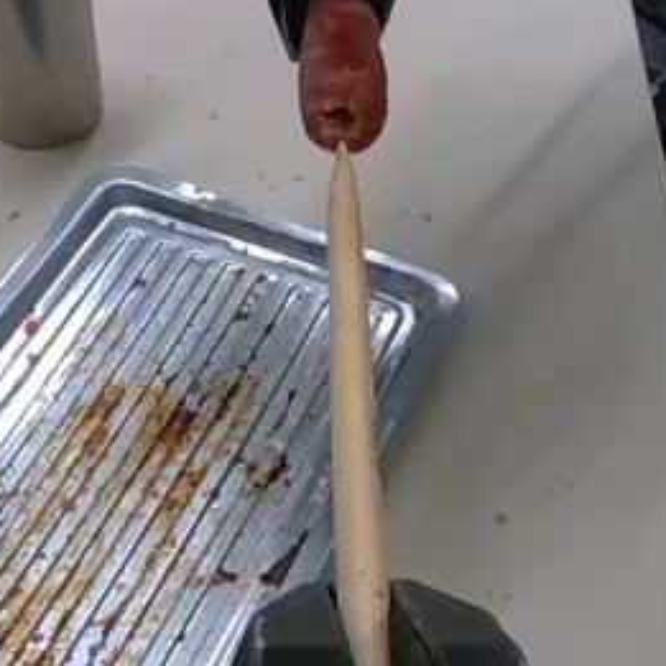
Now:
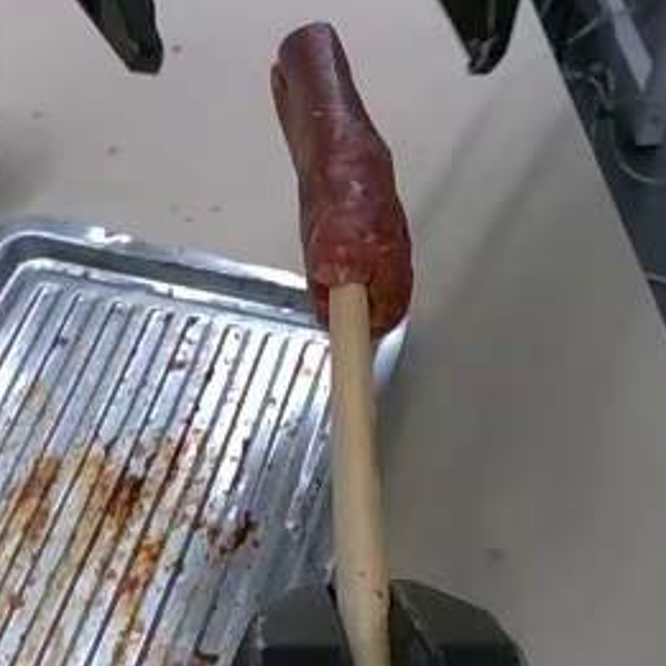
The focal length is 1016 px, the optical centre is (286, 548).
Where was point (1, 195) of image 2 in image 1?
[106, 146]
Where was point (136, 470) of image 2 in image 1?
[190, 405]
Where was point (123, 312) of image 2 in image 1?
[200, 263]
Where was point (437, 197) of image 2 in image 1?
[513, 181]
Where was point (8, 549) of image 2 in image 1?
[68, 461]
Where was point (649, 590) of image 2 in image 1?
[636, 567]
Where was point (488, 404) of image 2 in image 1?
[519, 383]
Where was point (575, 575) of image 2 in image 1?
[570, 545]
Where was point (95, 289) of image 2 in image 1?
[178, 239]
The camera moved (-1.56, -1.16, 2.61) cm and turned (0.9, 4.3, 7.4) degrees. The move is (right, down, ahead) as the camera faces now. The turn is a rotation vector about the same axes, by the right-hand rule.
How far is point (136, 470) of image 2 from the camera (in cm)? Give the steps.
In image 1: (190, 405)
Lens distortion: small
Without the rotation = (190, 405) rotated by (-0.9, -4.3, -7.4) degrees = (96, 438)
Shift in x = 96 − 136 = -40 px
Pixels from centre = 96 − 286 = -190 px
Depth = (focal length × move right − pixels from centre × move ahead) / shift = (1016 × (-1.56) − (-190) × 2.61) / (-40) = (-1584.96 − (-495.9)) / (-40) = -1089.06 / (-40) = 27.2 cm
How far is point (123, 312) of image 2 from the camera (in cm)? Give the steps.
In image 1: (200, 263)
Lens distortion: small
Without the rotation = (200, 263) rotated by (-0.9, -4.3, -7.4) degrees = (88, 296)
Shift in x = 88 − 123 = -35 px
Pixels from centre = 88 − 286 = -198 px
Depth = (focal length × move right − pixels from centre × move ahead) / shift = (1016 × (-1.56) − (-198) × 2.61) / (-35) = (-1584.96 − (-516.78)) / (-35) = -1068.18 / (-35) = 30.5 cm
